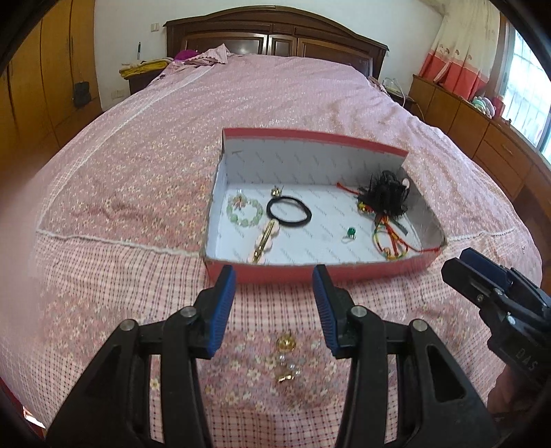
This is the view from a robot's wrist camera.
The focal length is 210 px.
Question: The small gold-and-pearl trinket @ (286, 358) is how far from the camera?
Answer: 0.157 m

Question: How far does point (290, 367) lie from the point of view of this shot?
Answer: 0.151 m

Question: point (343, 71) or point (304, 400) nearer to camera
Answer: point (304, 400)

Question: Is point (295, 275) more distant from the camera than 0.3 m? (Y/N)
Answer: N

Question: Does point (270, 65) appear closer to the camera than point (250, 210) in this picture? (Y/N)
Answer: N

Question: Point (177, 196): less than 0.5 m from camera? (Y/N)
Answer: Y

